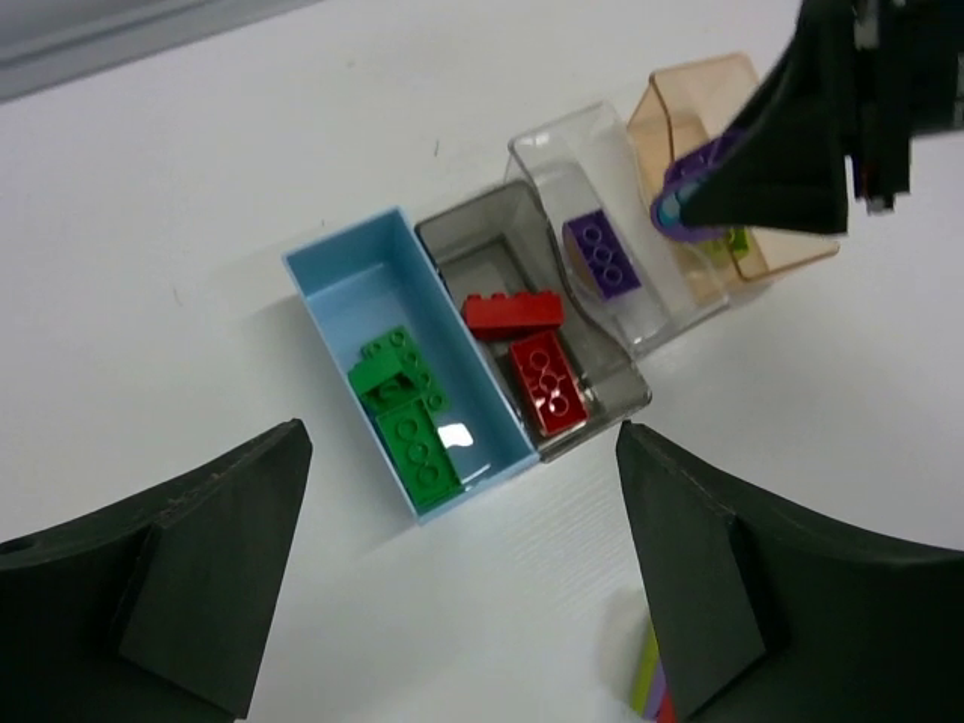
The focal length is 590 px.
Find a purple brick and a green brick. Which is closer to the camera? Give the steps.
Purple brick: pixel (591, 234), depth: about 41.8 cm
Green brick: pixel (407, 428), depth: about 36.3 cm
Depths: 36.3 < 41.8
Closer: green brick
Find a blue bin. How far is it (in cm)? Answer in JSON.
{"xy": [366, 279], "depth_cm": 40.2}
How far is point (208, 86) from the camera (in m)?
0.42
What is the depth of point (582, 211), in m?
0.44
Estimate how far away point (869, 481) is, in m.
0.42
